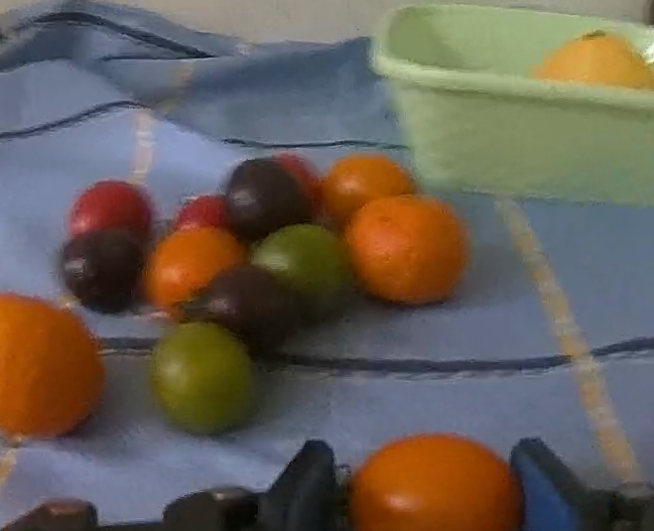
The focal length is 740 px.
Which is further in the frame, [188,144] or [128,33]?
[128,33]

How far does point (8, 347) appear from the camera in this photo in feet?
0.527

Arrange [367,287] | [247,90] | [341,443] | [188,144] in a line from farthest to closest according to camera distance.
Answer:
[247,90] > [188,144] > [367,287] > [341,443]

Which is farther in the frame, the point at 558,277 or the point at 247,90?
the point at 247,90

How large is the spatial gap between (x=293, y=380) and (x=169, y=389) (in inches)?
1.53

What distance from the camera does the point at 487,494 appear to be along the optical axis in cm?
13.6

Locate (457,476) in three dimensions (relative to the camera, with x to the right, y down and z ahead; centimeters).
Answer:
(2.5, 4.1, 13.8)

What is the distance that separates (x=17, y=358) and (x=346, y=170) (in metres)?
0.136

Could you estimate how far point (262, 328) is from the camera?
0.623 feet

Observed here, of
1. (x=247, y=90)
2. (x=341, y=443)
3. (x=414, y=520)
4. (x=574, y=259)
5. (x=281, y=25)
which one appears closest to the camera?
(x=414, y=520)

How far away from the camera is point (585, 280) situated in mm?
239

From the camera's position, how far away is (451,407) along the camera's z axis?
18.9 centimetres

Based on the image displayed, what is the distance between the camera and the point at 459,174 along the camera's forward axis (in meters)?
0.294

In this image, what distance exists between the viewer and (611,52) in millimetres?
280

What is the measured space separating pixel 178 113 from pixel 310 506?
292 millimetres

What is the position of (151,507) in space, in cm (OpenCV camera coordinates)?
(-4.2, 5.5, 16.1)

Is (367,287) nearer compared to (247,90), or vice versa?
(367,287)

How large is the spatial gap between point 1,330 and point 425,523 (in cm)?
10.5

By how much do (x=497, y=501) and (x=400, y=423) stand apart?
0.170 feet

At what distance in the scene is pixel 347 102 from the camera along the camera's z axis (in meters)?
0.394

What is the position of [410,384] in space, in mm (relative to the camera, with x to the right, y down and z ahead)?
(22, 32, 197)

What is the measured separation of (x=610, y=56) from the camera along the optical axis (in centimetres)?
28.0

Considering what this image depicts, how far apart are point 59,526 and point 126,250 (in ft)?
0.465
